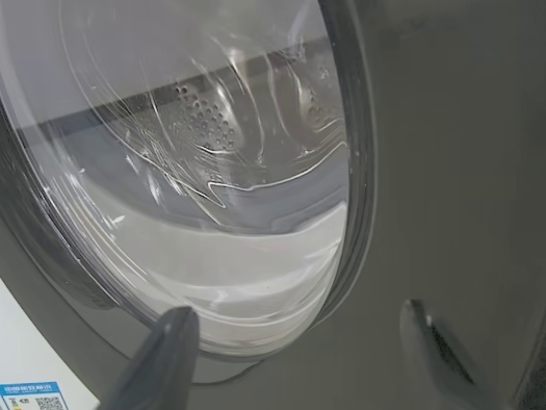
[request] From where this photo was taken, how far away is the surface at column 519, row 272 (cm)? Use a full sentence.
[reply] The estimated depth of the surface at column 519, row 272 from the camera is 12.8 centimeters.
[request] Range to the surface at column 427, row 268 (cm)? Use a full sentence.
[reply] The surface at column 427, row 268 has a depth from the camera of 15.5 centimeters.
[request] Depth-wise, which is further back, the surface at column 373, row 324 or the surface at column 514, row 284? Use a full sentence.
[reply] When the surface at column 373, row 324 and the surface at column 514, row 284 are compared by camera distance, the farther is the surface at column 373, row 324.
[request] What distance separates the surface at column 406, row 99 from the camera (cm)? Use a full sentence.
[reply] The distance between the lens and the surface at column 406, row 99 is 14.1 centimeters.
[request] How much distance separates the camera from the surface at column 363, row 160 (cm)? Use a full sentence.
[reply] The surface at column 363, row 160 lies at roughly 16.2 centimeters from the camera.
